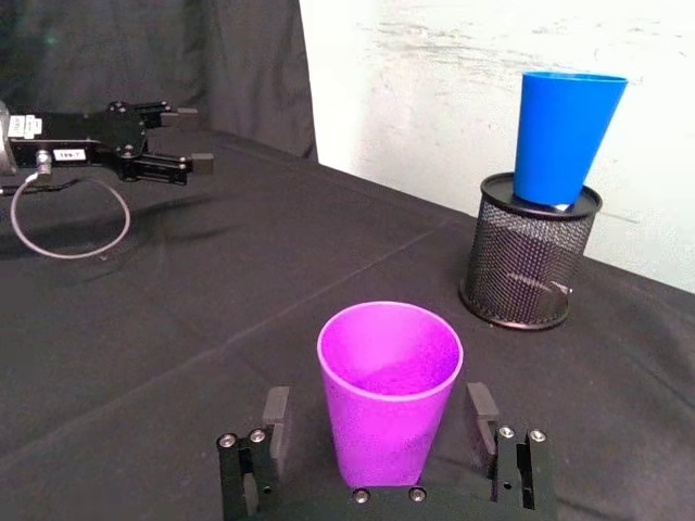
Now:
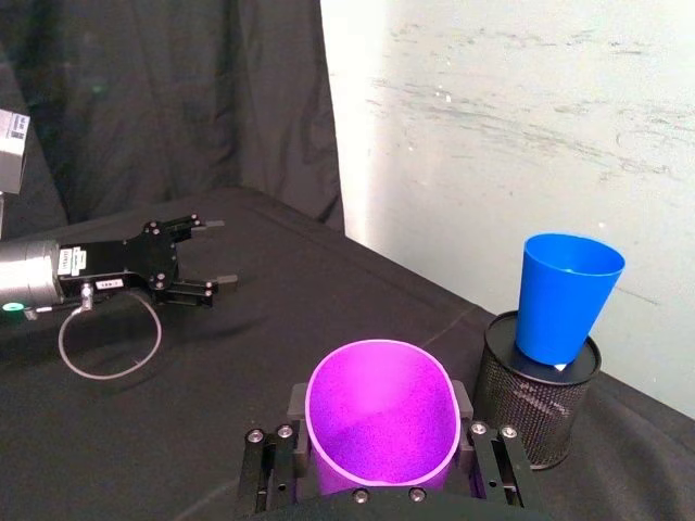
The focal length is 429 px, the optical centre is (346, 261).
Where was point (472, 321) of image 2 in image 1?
[461, 223]
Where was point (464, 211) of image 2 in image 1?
[442, 151]
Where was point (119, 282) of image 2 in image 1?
[81, 154]
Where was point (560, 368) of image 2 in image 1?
[561, 208]
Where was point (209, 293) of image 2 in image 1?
[183, 167]
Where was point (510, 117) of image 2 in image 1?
[488, 45]
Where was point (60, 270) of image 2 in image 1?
[11, 133]
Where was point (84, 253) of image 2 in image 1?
[39, 120]
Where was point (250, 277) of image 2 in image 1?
[224, 194]
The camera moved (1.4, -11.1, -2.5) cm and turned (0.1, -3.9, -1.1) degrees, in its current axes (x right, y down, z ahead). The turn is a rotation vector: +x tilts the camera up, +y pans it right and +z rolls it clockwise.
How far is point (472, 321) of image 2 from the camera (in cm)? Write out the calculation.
Same point in image 1: (461, 223)
Lens distortion: small
Corrected for the turn = (461, 223) rotated by (-0.1, 3.9, 1.1) degrees = (494, 226)
Parallax in y = 226 - 321 = -95 px
Pixels from centre = 226 - 261 = -35 px
Depth = (focal length · move down - pixels from centre · move ahead) / parallax = (429 · (-11.1) - (-35) · (-2.5)) / (-95) = (-4761.9 - 87.5) / (-95) = -4849.4 / (-95) = 51.0 cm
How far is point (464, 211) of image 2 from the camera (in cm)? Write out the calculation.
Same point in image 1: (442, 151)
Lens distortion: small
Corrected for the turn = (442, 151) rotated by (-0.1, 3.9, 1.1) degrees = (475, 152)
Parallax in y = 152 - 211 = -59 px
Pixels from centre = 152 - 261 = -109 px
Depth = (focal length · move down - pixels from centre · move ahead) / parallax = (429 · (-11.1) - (-109) · (-2.5)) / (-59) = (-4761.9 - 272.5) / (-59) = -5034.4 / (-59) = 85.3 cm
